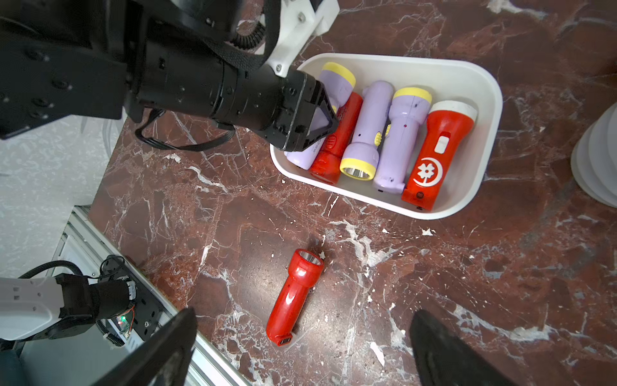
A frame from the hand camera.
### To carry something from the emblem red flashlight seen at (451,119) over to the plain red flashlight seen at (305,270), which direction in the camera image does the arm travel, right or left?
left

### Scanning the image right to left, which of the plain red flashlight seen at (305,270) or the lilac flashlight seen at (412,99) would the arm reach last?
the plain red flashlight

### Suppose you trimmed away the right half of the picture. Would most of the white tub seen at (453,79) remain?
no

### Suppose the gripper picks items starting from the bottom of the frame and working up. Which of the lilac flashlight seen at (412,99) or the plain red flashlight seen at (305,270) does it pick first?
the plain red flashlight

